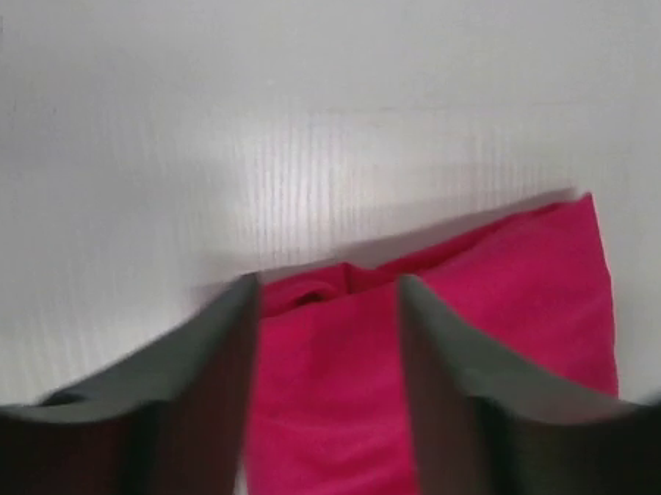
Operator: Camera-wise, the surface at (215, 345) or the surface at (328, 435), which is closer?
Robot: the surface at (215, 345)
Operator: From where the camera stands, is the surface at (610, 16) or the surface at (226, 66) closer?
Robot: the surface at (226, 66)
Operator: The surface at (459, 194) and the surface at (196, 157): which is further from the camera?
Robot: the surface at (459, 194)
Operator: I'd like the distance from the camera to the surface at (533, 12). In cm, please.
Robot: about 27.8 cm
